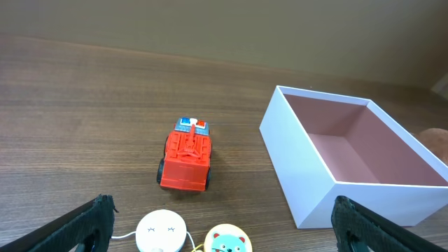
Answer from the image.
In the left-right direction, how far is the red truck from the fingers? (Unit: centimetres)
=> 3.9 left
find the forward offset of the red truck from the fingertips along the tool axis
(Unit: centimetres) Leave out the unit.
=> 12.7
